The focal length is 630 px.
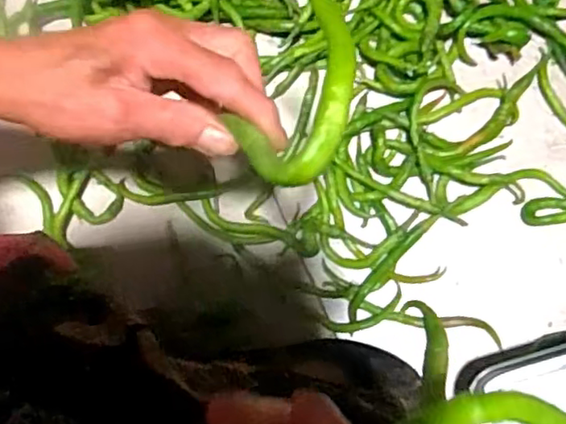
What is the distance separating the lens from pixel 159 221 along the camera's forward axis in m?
0.68

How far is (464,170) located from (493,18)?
0.596 ft

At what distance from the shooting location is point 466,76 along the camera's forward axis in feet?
2.30

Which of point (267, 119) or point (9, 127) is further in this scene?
point (9, 127)

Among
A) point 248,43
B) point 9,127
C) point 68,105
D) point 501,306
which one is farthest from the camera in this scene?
point 9,127

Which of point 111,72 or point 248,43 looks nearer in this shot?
point 111,72

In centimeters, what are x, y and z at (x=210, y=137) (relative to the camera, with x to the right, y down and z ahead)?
(-3.7, -3.8, 32.0)

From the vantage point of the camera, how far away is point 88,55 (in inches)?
11.52

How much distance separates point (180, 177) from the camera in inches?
27.06

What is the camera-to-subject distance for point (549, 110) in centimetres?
68.6

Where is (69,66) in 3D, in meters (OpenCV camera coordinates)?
(-0.099, -0.068, 0.294)

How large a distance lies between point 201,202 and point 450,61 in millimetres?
318

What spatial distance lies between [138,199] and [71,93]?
0.39 m

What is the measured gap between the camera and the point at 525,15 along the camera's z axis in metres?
0.68

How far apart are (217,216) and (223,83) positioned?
0.38 m

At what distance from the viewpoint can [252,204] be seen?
67.1 cm

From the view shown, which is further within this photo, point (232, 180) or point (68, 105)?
point (232, 180)

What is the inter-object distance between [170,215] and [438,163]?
29.0 centimetres

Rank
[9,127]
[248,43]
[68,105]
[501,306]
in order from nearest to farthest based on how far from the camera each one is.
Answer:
[68,105] → [248,43] → [501,306] → [9,127]

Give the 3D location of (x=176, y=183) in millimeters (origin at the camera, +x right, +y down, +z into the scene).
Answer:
(-115, -32, 687)

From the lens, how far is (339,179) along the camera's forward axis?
0.67 metres

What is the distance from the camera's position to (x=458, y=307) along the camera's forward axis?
64.7 cm

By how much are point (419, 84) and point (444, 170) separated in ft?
0.31
